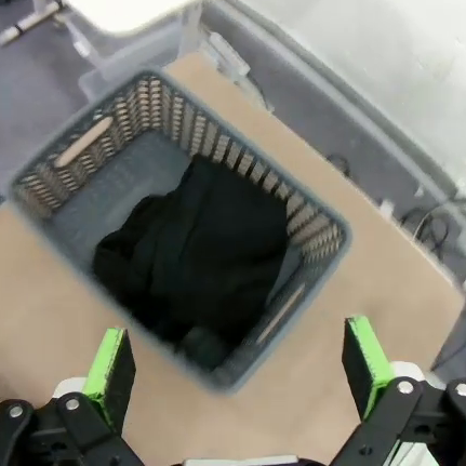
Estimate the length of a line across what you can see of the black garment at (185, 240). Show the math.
True size ≈ 19.2 cm
Opposite edges: (138, 203), (266, 305)
Size in pixels = √((266 − 138)² + (305 − 203)²) = 164 px
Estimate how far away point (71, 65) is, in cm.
153.9
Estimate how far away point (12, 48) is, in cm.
152.0
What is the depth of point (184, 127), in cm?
46.8
